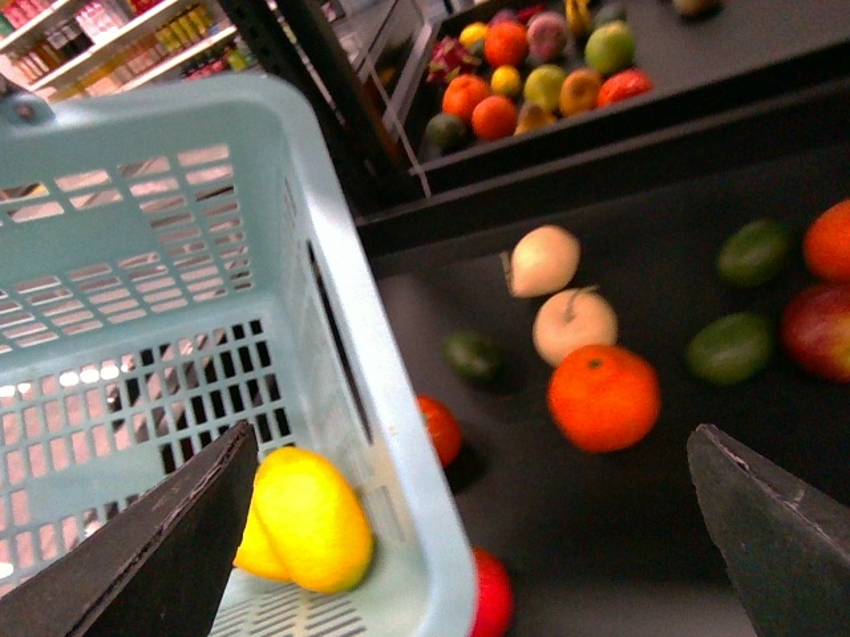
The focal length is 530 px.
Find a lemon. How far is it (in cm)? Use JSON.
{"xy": [302, 518], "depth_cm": 28.2}
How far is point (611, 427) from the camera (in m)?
0.46
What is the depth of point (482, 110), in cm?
89.8
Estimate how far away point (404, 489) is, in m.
0.21
